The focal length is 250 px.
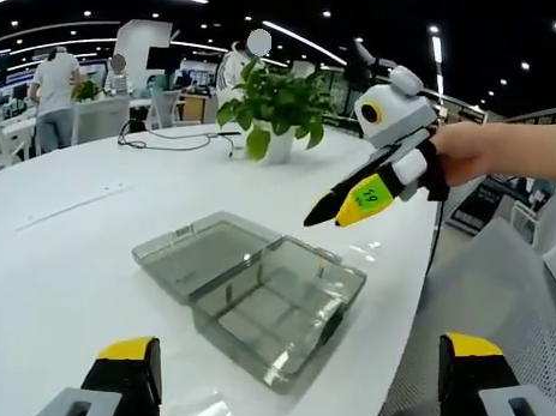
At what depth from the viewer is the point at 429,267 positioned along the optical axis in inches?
15.62

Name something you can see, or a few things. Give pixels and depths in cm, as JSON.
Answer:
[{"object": "green sticker", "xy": [369, 194], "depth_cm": 20.3}]

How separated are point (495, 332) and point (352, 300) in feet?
0.520

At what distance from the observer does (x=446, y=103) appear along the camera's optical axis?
14.447 feet

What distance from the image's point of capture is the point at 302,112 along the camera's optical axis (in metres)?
0.675

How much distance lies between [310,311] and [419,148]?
0.686ft

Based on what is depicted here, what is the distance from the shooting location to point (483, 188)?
2.137 metres

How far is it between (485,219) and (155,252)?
314.6 centimetres

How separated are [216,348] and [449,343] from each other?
20.2 cm

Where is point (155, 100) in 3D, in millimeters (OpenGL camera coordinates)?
(-956, 849, -1676)

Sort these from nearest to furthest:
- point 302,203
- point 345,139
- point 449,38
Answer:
point 302,203, point 345,139, point 449,38

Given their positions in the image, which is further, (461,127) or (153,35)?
(153,35)

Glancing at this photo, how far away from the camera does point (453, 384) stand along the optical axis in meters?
0.055

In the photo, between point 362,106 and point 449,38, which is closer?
point 362,106

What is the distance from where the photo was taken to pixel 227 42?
455.5 cm

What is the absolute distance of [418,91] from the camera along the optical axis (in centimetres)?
22.2

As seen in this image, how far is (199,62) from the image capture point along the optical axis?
464.6cm

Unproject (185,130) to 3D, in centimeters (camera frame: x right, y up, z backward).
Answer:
(-43.9, 37.3, -110.6)
